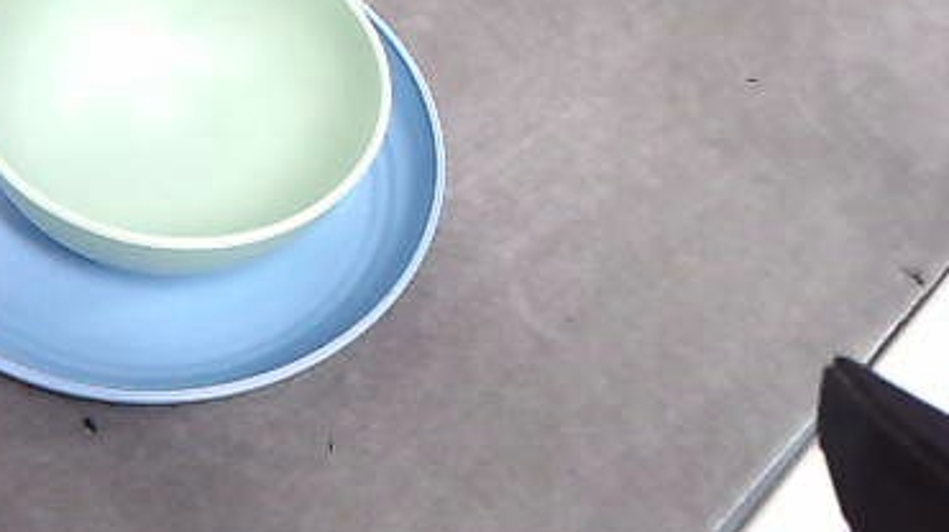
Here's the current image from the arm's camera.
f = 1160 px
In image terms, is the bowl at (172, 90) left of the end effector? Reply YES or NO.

YES

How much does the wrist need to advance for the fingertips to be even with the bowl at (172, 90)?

30 cm ahead.

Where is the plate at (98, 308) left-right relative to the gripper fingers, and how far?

Maybe 10 cm to the left.

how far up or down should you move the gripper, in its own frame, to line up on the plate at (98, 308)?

You'd move 12 cm down.

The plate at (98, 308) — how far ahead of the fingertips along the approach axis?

The plate at (98, 308): 23 cm.

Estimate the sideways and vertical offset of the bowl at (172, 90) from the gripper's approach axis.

Go 8 cm to the left and 7 cm down.

